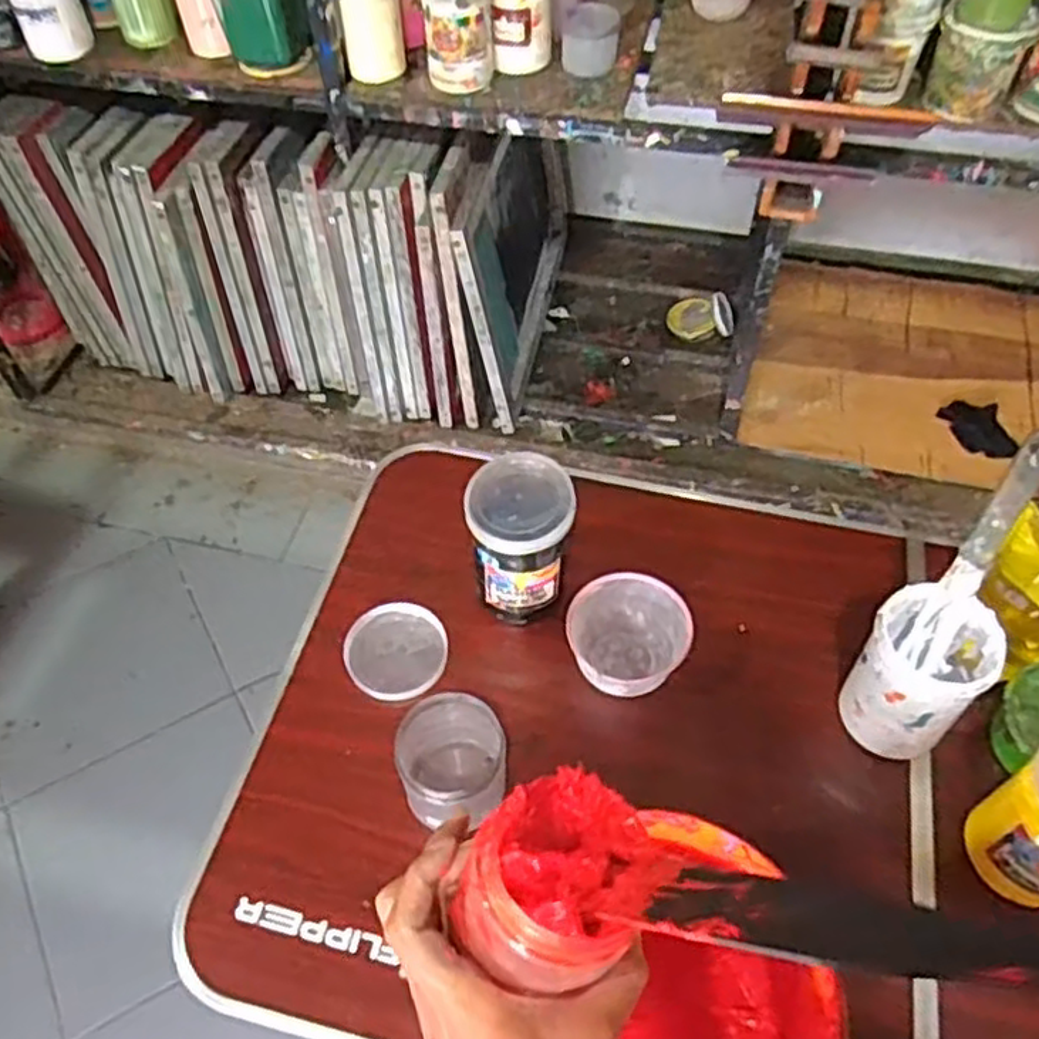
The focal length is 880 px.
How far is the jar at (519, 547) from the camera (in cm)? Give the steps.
Edges: (519, 451), (519, 623)
Real size ≈ 16.6 cm
Apparent size = 623 - 451 = 172 px
Distance from the camera = focal length * real size / apparent size = 880 * 16.6 / 172 = 84.9 cm
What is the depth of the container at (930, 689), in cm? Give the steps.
Edges: (982, 602), (850, 738)
Real size ≈ 16.5 cm
Apparent size = sqrt((982 - 850)^2 + (738 - 602)^2) = 190 px
Distance from the camera = focal length * real size / apparent size = 880 * 16.5 / 190 = 76.4 cm
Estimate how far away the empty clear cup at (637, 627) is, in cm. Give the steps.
Edges: (565, 634), (694, 634)
Real size ≈ 12.6 cm
Apparent size = 694 - 565 = 129 px
Distance from the camera = focal length * real size / apparent size = 880 * 12.6 / 129 = 86.0 cm
